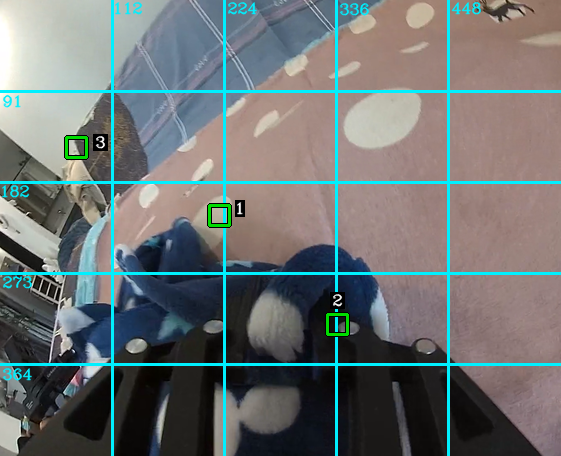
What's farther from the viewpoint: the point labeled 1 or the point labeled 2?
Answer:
the point labeled 1
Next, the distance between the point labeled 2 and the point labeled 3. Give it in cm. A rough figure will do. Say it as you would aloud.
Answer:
one hundred fifty-six centimetres
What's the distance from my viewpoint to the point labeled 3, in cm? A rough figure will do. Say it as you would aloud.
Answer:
one hundred three centimetres
